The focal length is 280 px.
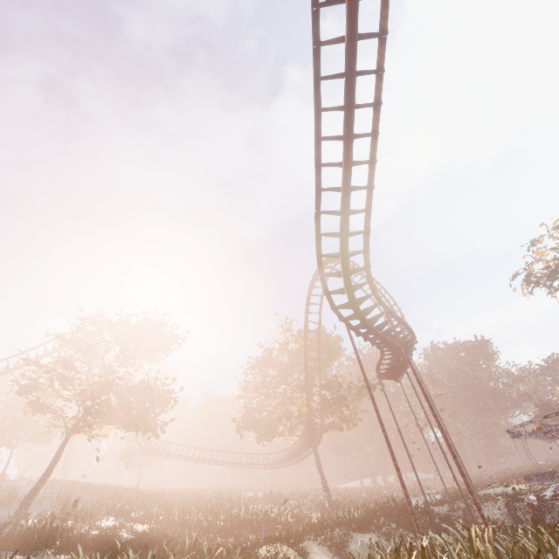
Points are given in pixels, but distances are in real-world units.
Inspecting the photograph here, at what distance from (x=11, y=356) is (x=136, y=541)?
81.6 feet

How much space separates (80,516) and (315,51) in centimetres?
3103

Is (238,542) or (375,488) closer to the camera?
(238,542)

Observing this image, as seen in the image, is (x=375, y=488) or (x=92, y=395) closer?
(x=92, y=395)

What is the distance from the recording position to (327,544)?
1474cm

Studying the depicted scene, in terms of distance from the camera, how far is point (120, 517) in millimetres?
23188

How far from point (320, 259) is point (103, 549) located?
16.4 meters

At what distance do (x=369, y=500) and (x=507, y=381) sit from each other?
49868 mm

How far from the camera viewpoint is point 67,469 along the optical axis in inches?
1945

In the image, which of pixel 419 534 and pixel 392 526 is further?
pixel 392 526

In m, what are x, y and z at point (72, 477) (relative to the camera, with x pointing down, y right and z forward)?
(55.78, -58.25, 78.81)

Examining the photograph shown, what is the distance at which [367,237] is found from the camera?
1212 cm

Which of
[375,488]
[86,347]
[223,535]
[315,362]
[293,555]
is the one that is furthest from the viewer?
[375,488]

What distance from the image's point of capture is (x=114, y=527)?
18.4 m

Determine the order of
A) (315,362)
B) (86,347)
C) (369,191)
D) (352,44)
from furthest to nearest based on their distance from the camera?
(315,362), (86,347), (369,191), (352,44)

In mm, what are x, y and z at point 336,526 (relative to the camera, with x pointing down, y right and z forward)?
(13925, 3229, 15773)

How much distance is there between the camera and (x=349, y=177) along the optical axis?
1028cm

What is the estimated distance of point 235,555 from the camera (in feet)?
41.2

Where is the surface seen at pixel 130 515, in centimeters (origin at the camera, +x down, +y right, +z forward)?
(1845, -1163, 2183)

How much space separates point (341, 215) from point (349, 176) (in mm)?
1436

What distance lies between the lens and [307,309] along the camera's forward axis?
2769 centimetres

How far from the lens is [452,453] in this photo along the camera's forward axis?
9.92 metres

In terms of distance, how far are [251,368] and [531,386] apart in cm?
6789
